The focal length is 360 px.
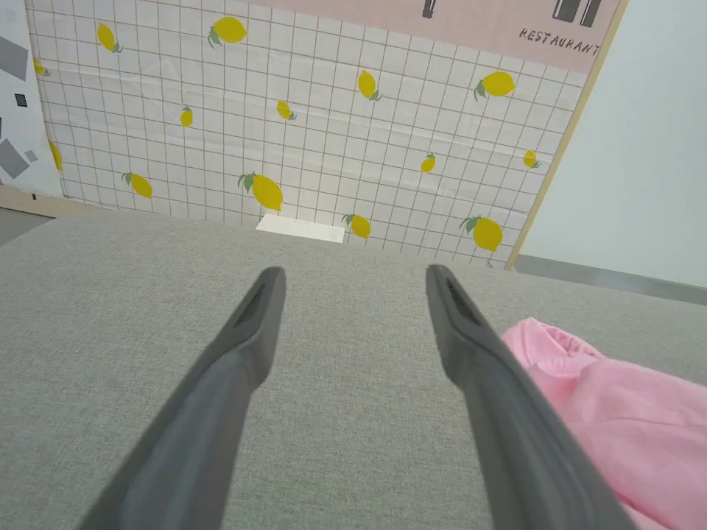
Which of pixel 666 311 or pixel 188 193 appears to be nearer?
pixel 666 311

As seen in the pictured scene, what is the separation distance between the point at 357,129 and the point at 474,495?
77.1cm

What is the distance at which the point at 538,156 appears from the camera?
0.85 meters

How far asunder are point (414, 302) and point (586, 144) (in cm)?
94.2

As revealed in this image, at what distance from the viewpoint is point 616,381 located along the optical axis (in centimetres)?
21.9

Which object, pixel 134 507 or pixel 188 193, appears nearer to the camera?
pixel 134 507

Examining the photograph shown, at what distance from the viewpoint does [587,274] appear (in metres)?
1.21

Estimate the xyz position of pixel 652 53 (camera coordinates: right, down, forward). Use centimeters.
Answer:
(74.8, -52.8, 86.8)

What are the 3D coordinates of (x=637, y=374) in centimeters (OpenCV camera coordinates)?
(16.9, 6.5, 21.7)

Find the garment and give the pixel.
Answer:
[669,427]

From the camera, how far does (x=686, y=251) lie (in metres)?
1.15

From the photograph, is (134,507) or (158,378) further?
(158,378)

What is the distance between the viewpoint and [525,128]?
2.682 ft

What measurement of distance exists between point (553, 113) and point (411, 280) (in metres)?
0.66

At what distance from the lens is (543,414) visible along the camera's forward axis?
6.8 cm

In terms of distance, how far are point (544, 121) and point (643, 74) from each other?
0.36 metres

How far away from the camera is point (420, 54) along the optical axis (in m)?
0.75

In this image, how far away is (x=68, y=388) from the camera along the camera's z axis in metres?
0.22
